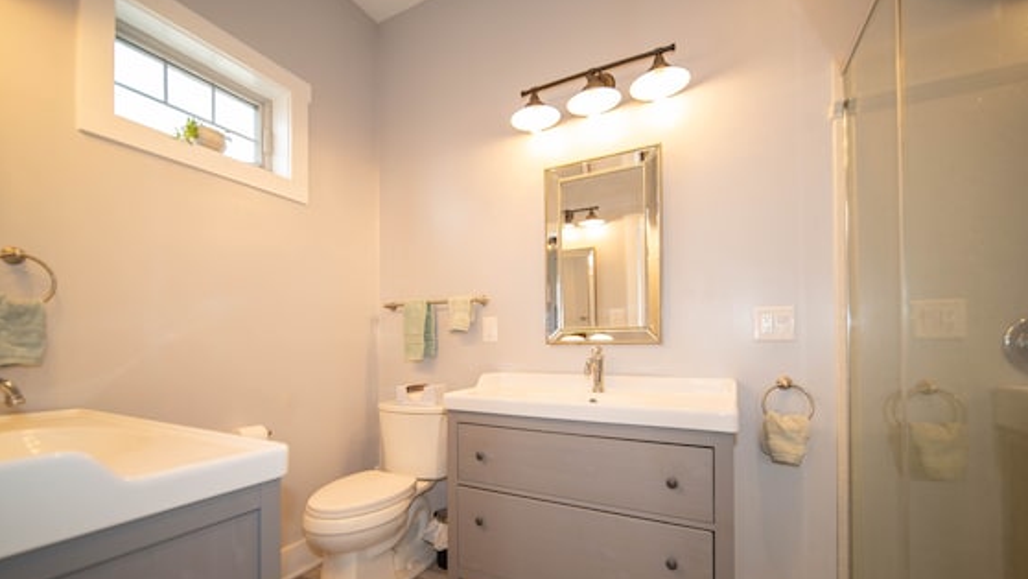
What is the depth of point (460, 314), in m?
2.020
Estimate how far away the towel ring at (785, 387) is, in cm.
145.1
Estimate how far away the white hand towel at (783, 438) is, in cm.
136.5
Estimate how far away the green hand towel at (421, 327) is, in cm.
213.3
